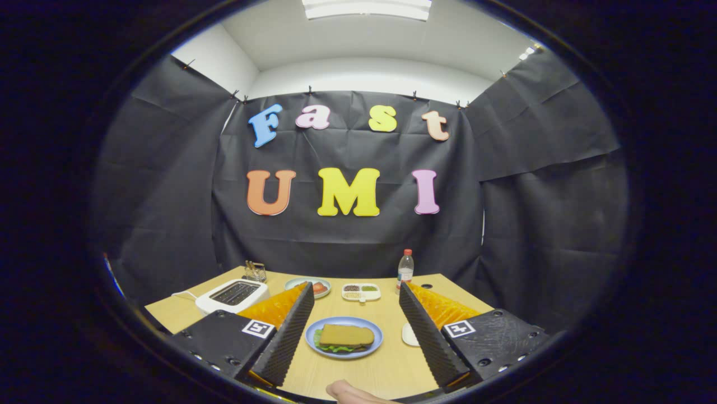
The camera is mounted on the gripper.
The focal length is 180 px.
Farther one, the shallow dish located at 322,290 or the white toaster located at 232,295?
the shallow dish

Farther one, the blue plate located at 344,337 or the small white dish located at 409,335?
the small white dish

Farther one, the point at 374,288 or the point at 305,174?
the point at 305,174

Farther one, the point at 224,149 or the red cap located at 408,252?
the point at 224,149

